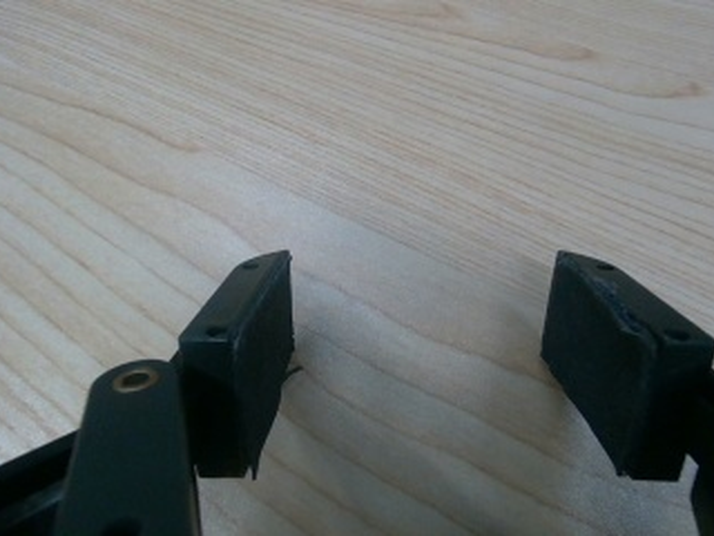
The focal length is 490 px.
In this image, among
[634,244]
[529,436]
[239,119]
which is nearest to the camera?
[529,436]

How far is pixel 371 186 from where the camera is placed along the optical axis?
131 millimetres

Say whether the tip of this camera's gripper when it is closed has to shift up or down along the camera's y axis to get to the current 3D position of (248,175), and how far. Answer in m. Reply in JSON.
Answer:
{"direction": "up", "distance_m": 0.032}

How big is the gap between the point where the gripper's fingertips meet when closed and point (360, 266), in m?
0.015

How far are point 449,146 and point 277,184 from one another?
0.162 feet

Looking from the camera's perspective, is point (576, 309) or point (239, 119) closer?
point (576, 309)

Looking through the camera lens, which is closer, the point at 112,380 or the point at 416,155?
the point at 112,380

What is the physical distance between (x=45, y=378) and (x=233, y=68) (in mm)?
105

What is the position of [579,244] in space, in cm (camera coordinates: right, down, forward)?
(5.5, -0.6, 11.9)

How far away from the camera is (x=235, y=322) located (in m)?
0.070

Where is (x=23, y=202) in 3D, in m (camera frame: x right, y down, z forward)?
(-0.090, -0.018, 0.133)

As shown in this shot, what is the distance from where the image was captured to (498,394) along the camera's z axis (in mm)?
102

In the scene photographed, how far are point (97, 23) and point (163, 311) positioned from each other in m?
0.121

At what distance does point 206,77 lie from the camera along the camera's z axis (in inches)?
6.13

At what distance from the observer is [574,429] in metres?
0.098

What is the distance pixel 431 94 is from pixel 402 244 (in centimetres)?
5.5

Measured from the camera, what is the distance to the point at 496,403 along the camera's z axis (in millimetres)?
101

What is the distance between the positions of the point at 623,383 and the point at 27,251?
0.136 meters

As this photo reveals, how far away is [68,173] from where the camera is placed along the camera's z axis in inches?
5.42

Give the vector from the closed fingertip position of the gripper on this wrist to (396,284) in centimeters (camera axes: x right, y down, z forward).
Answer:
(-0.3, -0.2, 0.4)

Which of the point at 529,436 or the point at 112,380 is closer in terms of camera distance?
the point at 112,380

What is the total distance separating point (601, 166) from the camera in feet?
0.430

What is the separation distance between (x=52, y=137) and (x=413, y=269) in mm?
114

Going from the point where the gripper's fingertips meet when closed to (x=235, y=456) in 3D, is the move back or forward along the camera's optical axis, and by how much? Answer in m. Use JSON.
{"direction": "back", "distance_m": 0.041}

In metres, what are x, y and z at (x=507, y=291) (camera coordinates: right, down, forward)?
(0.036, 0.006, 0.114)

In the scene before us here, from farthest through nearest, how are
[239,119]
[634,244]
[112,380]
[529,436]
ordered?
[239,119]
[634,244]
[529,436]
[112,380]

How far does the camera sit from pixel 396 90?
0.149m
